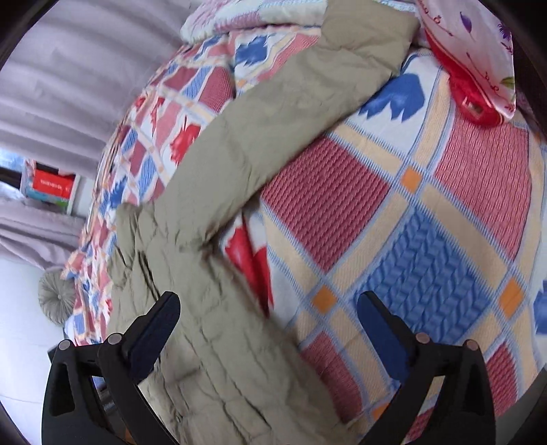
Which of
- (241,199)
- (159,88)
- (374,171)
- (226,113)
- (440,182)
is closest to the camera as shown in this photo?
(440,182)

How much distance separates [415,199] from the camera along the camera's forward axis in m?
0.130

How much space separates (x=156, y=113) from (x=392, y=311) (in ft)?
2.223

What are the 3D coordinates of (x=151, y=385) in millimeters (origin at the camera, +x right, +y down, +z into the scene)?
(-225, 292, 282)

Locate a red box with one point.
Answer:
(51, 185)

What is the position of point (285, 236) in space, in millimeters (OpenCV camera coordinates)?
(15, 2, 177)

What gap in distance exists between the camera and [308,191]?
0.177 metres

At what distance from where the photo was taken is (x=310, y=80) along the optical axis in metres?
0.192

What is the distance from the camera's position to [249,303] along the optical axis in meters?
0.180

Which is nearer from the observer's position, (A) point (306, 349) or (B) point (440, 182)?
(B) point (440, 182)

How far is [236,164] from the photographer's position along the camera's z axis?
0.672 feet

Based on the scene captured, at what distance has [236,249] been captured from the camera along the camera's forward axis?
22.3 centimetres

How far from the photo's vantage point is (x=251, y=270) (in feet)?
0.676

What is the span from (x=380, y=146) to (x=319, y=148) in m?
0.057

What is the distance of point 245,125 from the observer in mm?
214

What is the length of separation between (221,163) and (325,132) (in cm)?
11.5

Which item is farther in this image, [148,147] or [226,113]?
[148,147]

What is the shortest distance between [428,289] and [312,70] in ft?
0.842
